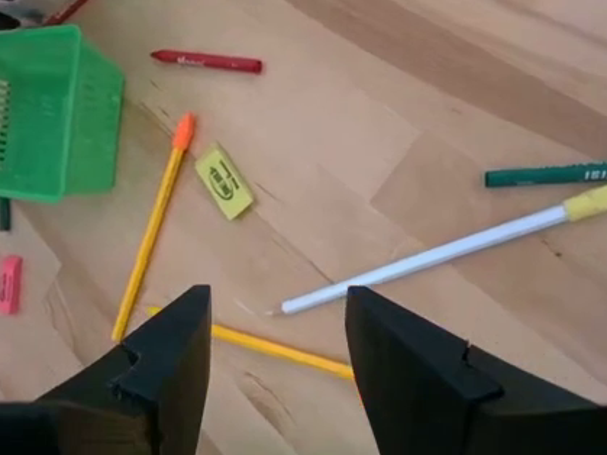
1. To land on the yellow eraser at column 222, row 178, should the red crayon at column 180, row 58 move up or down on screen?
down
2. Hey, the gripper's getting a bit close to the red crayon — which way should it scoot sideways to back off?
right
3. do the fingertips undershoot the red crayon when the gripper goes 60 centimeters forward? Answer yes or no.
no
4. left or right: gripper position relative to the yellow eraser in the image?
right
